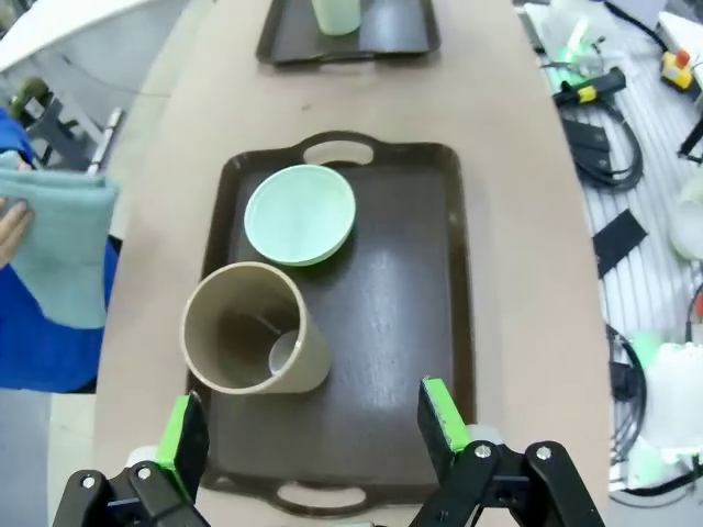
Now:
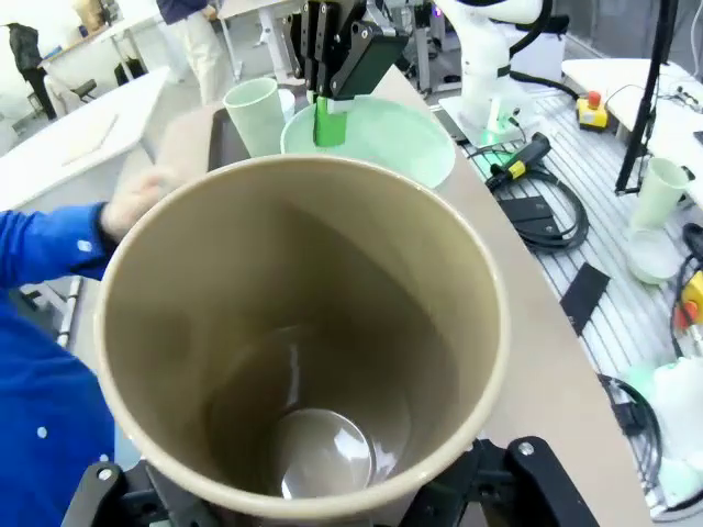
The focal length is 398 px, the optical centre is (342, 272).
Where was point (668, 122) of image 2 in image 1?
out of view
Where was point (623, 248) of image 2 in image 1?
[668, 211]
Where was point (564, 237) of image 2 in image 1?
[614, 176]
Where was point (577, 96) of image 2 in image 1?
[666, 48]
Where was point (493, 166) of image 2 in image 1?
[564, 83]
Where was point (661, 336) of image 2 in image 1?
[678, 313]
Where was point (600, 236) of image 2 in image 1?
[649, 190]
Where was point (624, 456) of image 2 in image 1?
[605, 416]
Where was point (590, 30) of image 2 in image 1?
out of view
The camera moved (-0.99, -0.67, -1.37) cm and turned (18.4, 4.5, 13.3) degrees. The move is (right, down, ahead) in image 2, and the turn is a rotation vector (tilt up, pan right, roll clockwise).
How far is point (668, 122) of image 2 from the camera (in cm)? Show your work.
Same point in image 1: out of view, so can't triangulate
Depth ≈ 74.1 cm
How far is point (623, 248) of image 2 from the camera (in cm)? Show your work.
Same point in image 1: (668, 211)
Lens distortion: too large to triangulate
Depth ≈ 63.6 cm
